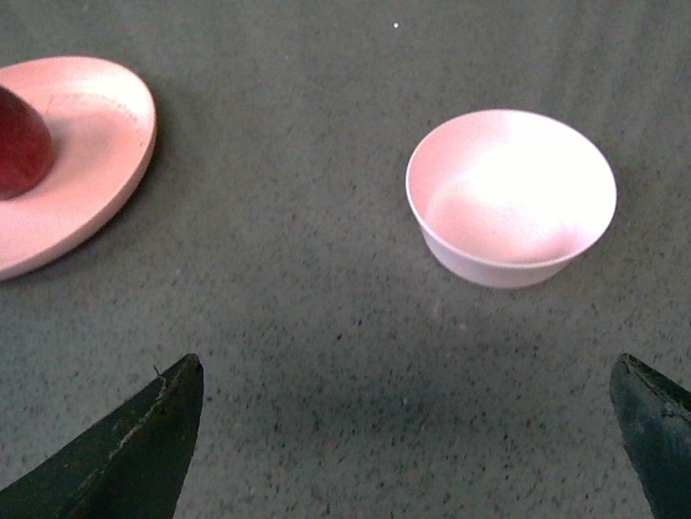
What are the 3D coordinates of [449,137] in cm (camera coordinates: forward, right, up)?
(32.1, 6.8, 8.0)

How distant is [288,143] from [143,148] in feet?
0.37

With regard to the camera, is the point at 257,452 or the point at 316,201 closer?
the point at 257,452

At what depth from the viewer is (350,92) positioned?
413 millimetres

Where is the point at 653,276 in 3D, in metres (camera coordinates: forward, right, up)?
(0.288, 0.185, -0.010)

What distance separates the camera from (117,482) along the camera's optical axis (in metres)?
0.07

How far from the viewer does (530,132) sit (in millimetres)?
320

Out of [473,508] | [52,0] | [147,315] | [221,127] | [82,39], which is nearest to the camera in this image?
[473,508]

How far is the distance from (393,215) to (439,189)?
0.117 feet

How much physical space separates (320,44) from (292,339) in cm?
30.0

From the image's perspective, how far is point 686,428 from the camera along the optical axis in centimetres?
7.6

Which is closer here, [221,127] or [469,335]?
[469,335]

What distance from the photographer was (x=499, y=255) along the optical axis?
1.006ft

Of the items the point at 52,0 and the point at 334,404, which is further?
the point at 52,0

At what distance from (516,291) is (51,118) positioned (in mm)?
402

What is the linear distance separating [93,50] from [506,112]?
16.10 inches

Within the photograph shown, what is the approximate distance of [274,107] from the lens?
0.41 meters

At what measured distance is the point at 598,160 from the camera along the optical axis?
0.943 feet

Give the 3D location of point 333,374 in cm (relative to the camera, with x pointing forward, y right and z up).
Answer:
(27.2, -0.7, -6.3)

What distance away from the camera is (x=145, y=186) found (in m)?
0.37

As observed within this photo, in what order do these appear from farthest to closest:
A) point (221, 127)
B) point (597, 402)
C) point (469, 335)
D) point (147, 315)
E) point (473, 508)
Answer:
point (221, 127) > point (147, 315) > point (469, 335) > point (597, 402) > point (473, 508)

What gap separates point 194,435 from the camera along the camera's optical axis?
3.85 inches

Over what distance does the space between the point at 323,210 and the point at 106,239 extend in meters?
0.15
